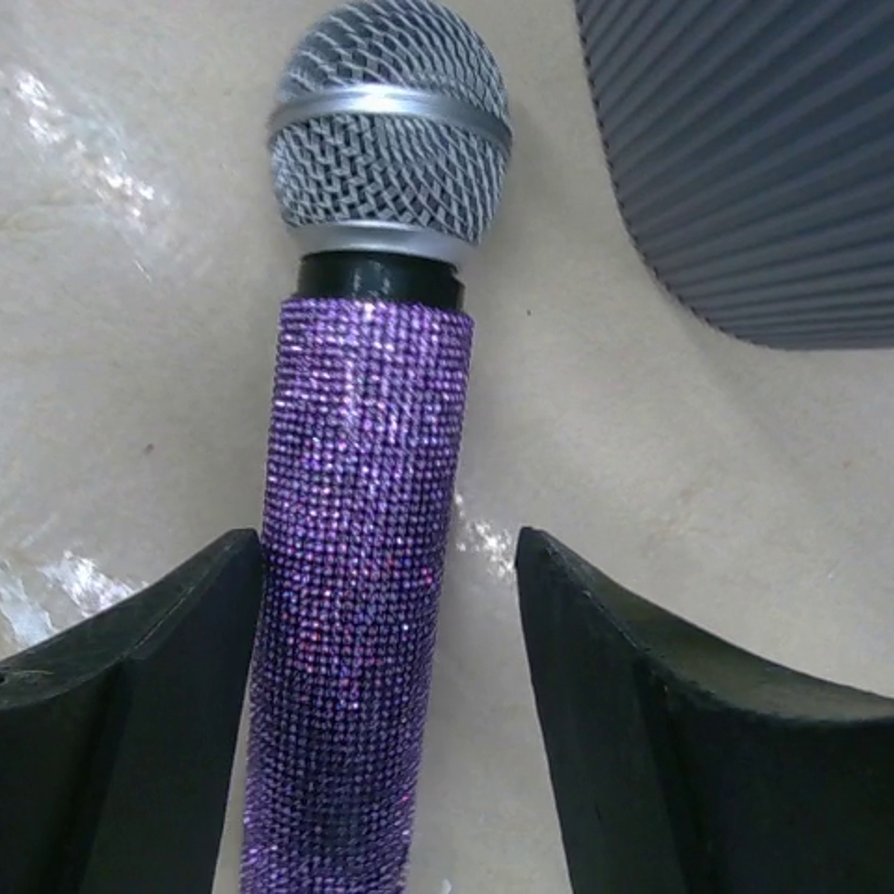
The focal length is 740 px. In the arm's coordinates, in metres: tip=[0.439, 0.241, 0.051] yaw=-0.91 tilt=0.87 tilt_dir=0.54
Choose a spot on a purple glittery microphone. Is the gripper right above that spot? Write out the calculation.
Purple glittery microphone: pixel (358, 561)
Going straight down, the gripper lands at: (387, 546)
Error right in the image ≈ -0.008 m
Error up in the image ≈ -0.002 m
Image right, in the arm's axes = (cos(yaw), sin(yaw)) = (cos(-0.91), sin(-0.91)) = (0.614, -0.790)
Image up, in the arm's axes = (-sin(yaw), cos(yaw)) = (0.790, 0.614)
Move = error right × image right + error up × image up = -0.008 × (0.614, -0.790) + (-0.002) × (0.790, 0.614) = (-0.006, 0.005) m
Goal = tip + move = (0.439, 0.241) + (-0.006, 0.005) = (0.433, 0.246) m
Distance to move = √((-0.006)² + 0.005²) = 0.008 m
Lined up (within 0.02 m)? 0.008 < 0.02, so yes
